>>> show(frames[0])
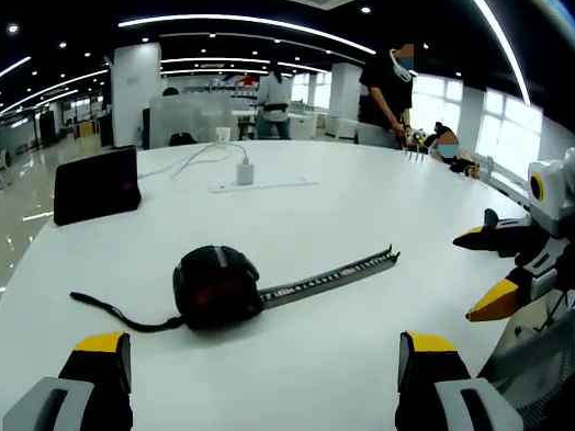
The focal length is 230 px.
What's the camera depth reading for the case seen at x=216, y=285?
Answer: The case seen at x=216, y=285 appears at a camera distance of 0.6 ft.
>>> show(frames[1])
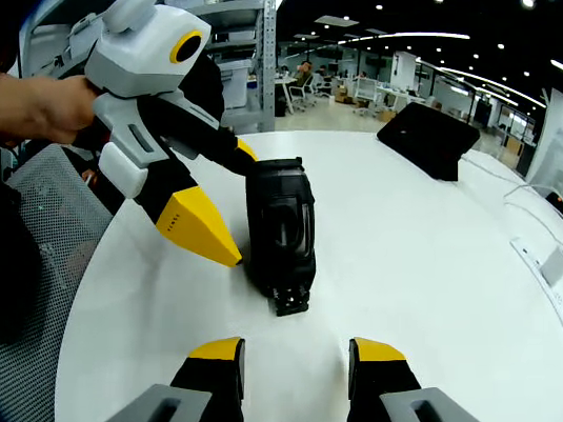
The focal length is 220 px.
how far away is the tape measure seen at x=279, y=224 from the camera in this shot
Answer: The tape measure seen at x=279, y=224 appears at a camera distance of 0.4 ft.
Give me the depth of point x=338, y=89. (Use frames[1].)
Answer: Relative to the camera, point x=338, y=89 sits at a depth of 14.8 ft.
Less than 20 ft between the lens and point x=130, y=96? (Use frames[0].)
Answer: Yes
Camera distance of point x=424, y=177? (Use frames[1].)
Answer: The camera's distance to point x=424, y=177 comes out to 1.1 ft.
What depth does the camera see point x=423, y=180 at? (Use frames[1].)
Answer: Point x=423, y=180 lies at roughly 1.1 ft from the camera.
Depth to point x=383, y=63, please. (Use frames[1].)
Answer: The estimated depth of point x=383, y=63 from the camera is 14.6 ft.
